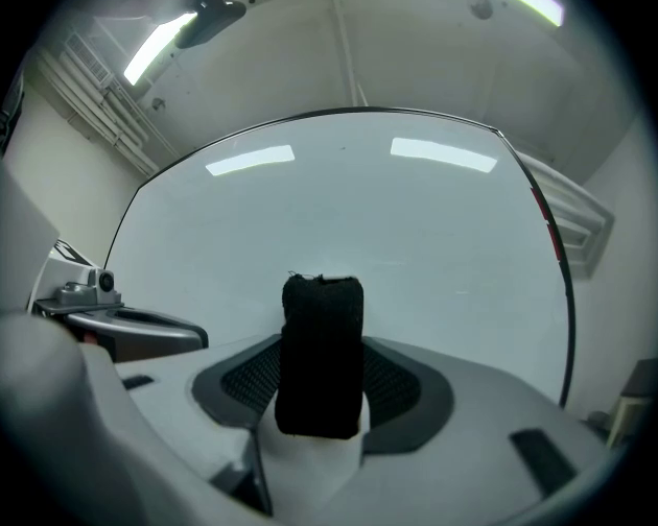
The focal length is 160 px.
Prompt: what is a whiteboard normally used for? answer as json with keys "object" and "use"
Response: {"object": "whiteboard", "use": "writing and drawing with dry-erase markers that can be wiped off"}

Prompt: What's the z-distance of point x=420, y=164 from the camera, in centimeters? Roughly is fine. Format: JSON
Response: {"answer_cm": 17}

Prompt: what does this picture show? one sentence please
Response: a fisheye view from a robot's wrist or gripper camera, with a black fuzzy block in front of a big, mostly blank whiteboard in a room with lit ceiling lights.

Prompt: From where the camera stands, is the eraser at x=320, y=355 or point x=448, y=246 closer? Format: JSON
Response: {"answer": "eraser at x=320, y=355"}

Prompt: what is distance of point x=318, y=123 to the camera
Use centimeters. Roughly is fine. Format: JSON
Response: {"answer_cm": 23}

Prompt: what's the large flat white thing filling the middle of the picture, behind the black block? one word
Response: whiteboard

